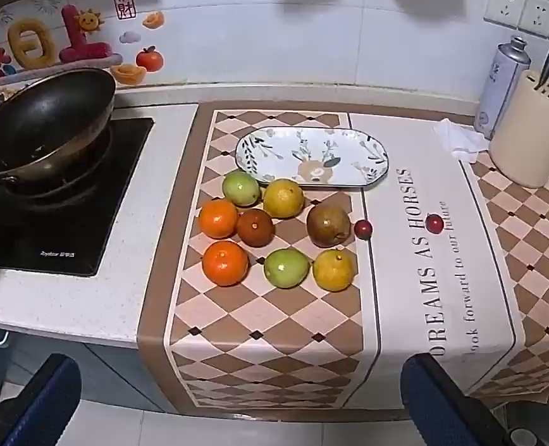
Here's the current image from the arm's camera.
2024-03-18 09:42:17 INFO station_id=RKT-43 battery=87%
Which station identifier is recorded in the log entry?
RKT-43
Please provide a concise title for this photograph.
Assorted Fruit on a Kitchen Counter
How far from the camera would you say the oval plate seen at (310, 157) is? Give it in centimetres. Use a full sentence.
The camera's distance to the oval plate seen at (310, 157) comes out to 71.6 cm.
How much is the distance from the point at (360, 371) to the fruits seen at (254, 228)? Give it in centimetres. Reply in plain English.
Straight-line distance, the point at (360, 371) to the fruits seen at (254, 228): 26.4 cm.
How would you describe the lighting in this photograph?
The scene is brightly and fairly evenly lit, with soft shadows.
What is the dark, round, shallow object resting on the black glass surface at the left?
A frying pan or wok
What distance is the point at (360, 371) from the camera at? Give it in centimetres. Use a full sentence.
The camera sees the point at (360, 371) at a depth of 53.2 cm.
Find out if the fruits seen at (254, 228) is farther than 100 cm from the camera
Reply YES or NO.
NO
